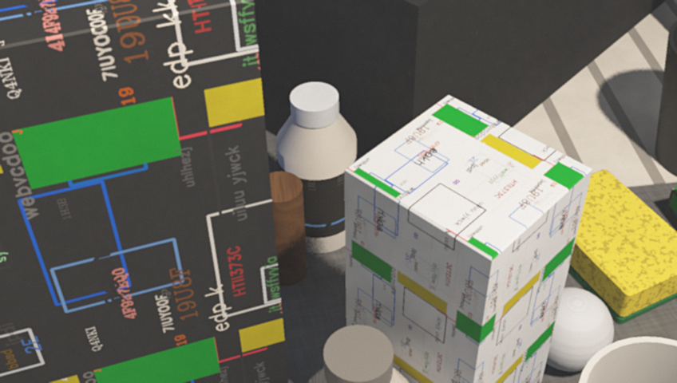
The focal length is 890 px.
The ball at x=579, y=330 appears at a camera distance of 19.9 inches.
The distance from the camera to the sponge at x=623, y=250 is 22.4 inches.
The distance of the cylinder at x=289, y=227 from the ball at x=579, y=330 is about 7.2 inches.
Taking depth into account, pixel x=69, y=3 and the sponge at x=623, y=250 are 15.2 inches apart.
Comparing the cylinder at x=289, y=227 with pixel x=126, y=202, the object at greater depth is the cylinder at x=289, y=227.
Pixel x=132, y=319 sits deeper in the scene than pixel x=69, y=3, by 3.5 inches.
